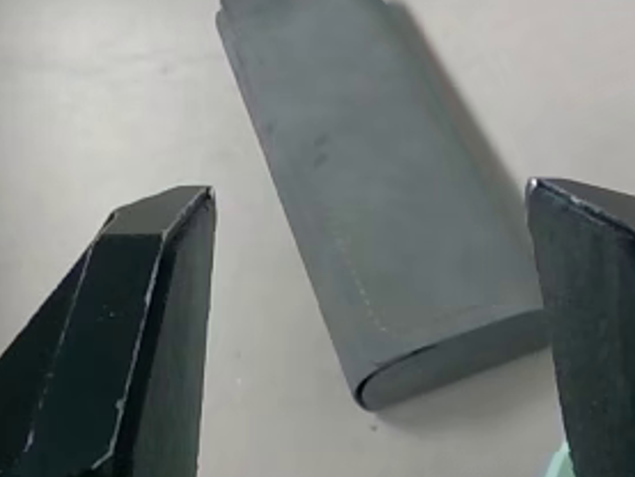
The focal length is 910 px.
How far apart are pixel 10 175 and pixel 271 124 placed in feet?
0.336

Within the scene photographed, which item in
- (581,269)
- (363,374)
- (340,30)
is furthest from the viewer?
(340,30)

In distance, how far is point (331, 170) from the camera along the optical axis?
0.884 ft

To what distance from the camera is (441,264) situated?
0.247 metres

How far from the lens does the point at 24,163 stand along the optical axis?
1.044 ft

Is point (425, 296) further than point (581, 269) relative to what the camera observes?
Yes

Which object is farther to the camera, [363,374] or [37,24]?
[37,24]

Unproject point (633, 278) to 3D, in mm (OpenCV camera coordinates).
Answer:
(27, 3, 79)

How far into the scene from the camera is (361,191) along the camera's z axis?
265mm

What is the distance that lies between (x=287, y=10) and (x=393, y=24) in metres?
0.036

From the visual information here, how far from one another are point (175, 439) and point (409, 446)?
17.8 cm

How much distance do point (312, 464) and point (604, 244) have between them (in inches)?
7.03

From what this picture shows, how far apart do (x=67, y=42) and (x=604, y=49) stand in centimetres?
20.2

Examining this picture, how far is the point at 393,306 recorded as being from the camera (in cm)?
24.0

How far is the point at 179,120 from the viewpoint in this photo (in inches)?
12.62

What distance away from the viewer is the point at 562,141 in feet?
0.947

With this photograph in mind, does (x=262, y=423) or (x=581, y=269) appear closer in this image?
(x=581, y=269)

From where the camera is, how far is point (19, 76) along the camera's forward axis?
1.118 feet

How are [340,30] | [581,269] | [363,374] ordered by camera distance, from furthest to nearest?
[340,30] → [363,374] → [581,269]

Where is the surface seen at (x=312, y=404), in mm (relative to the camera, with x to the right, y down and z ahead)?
(-2, 46, 261)

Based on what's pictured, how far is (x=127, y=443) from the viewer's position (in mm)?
64

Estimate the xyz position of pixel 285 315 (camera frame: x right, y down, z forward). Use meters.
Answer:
(-0.010, 0.023, 0.278)

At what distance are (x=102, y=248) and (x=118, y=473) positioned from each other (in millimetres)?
23
